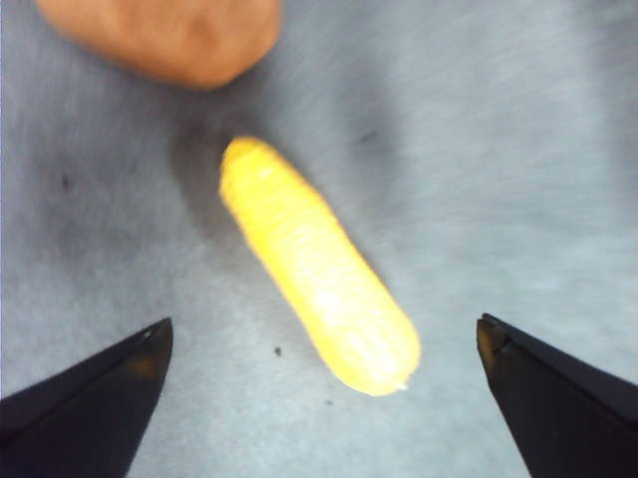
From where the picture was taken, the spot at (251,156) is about 19.8 cm away.
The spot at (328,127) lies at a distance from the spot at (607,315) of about 21.0 cm.
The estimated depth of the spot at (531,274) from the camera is 26.9 cm.
